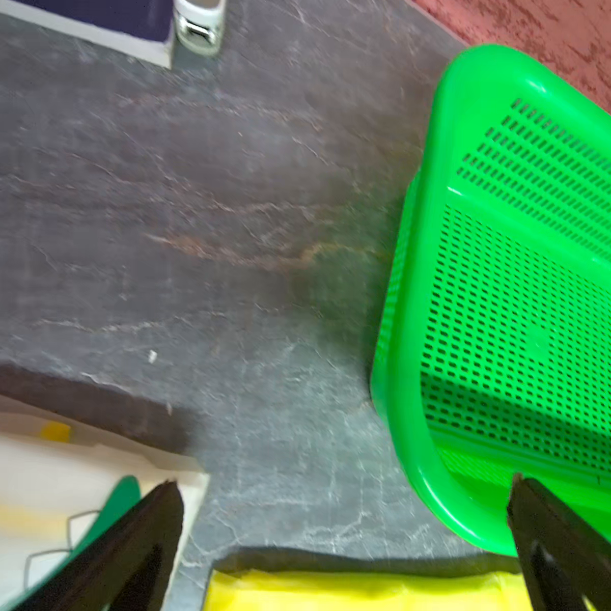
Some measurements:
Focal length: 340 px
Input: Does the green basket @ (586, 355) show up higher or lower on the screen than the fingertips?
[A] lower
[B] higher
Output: B
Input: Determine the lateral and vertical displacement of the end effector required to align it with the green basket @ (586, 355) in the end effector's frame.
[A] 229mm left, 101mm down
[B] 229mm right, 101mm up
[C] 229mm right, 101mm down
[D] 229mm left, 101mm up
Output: C
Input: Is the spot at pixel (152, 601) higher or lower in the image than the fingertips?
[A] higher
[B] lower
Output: B
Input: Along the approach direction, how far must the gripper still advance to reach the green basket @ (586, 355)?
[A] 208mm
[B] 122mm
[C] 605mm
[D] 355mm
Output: A
